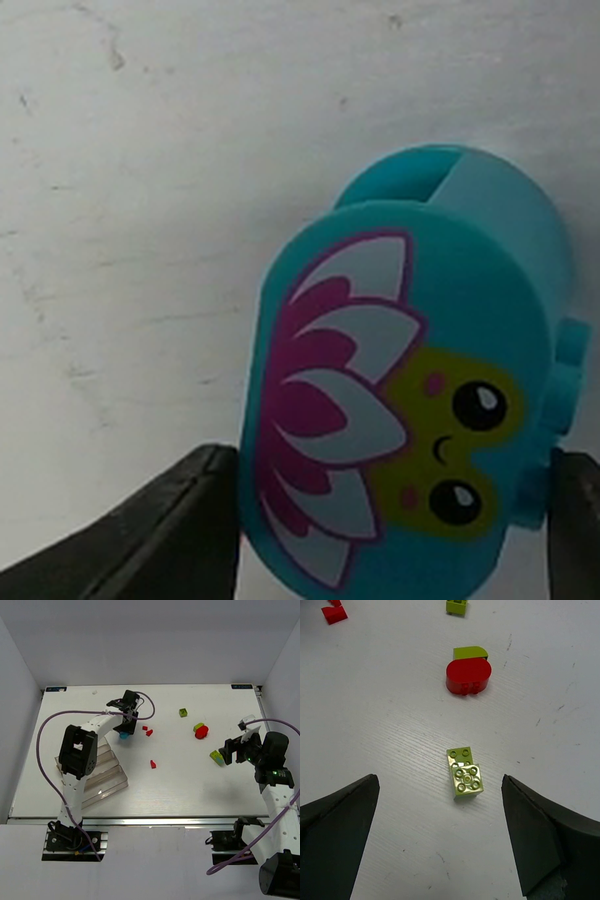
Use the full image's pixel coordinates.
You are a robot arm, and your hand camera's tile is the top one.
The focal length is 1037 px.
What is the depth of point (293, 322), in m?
0.132
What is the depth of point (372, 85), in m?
0.151
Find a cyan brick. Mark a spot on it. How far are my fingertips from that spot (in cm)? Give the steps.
Where the fingertips would meet: pixel (392, 473), depth ~ 14.9 cm
Cyan brick: pixel (398, 385), depth ~ 13.3 cm
Ahead = object depth - fingertip depth = 13.3 - 14.9 = -1.6 cm
Right of the fingertips ~ 0.1 cm
Down from the fingertips ~ -1.3 cm
Total distance = sqrt(ahead**2 + right**2 + down**2) = sqrt((-1.6)**2 + 0.1**2 + (-1.3)**2) = 2.1 cm
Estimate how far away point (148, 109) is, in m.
0.159
